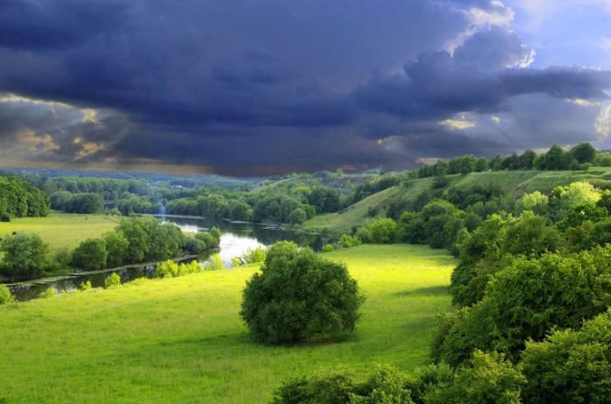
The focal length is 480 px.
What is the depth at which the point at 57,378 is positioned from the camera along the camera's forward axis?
93.5 feet

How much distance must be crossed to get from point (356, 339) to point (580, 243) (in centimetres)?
1815

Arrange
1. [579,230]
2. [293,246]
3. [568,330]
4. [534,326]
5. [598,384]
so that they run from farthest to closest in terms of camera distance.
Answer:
[293,246]
[579,230]
[534,326]
[568,330]
[598,384]

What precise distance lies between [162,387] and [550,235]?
27908mm

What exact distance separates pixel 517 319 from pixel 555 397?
6.01 meters

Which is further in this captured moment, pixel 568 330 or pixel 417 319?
pixel 417 319

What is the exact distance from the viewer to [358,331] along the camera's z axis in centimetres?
3957

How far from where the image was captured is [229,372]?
94.6 feet

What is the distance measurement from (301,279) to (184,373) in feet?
40.9

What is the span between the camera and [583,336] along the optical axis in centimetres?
1571

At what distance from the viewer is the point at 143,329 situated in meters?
42.6

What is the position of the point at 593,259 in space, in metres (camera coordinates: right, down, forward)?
(12.35, 2.49, 20.65)

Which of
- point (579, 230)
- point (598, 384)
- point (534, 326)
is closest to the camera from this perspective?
point (598, 384)

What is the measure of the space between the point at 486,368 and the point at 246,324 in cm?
2699

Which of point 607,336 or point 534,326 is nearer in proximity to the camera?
point 607,336

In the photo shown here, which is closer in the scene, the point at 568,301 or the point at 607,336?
the point at 607,336

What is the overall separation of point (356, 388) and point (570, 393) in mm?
6370

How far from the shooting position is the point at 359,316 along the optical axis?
3873 centimetres

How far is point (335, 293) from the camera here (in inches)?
1498

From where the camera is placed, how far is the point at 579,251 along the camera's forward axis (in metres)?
33.7

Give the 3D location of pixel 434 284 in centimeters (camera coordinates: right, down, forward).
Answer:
(1644, 1055, 6139)

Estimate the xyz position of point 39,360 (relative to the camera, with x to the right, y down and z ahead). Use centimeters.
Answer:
(-1839, 1097, 3300)

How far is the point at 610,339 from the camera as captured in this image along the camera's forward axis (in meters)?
15.2
